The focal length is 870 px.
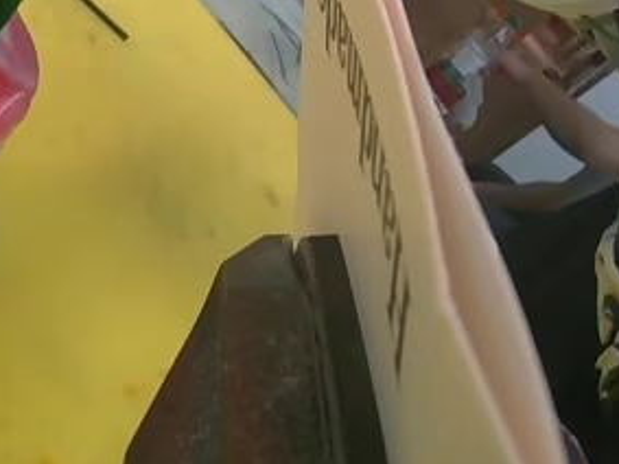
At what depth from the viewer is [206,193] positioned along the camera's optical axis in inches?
14.74

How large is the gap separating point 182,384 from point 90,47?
0.33m

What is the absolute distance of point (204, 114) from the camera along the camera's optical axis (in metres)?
0.42

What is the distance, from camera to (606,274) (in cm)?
33.0

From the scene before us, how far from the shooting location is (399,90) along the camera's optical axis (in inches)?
2.51

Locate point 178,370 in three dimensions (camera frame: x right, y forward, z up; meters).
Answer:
(-0.010, 0.068, -0.011)

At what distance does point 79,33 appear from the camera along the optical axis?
0.37 m

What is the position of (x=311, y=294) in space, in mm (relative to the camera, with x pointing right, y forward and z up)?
(0, 72, -5)

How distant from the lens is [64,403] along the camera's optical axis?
0.787 ft

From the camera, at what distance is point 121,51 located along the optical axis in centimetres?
39.3

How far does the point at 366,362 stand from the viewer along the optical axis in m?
0.07

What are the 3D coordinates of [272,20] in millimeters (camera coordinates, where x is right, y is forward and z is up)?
(-26, 603, 148)

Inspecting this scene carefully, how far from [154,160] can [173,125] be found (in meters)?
0.04

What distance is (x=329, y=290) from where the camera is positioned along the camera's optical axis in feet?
0.24
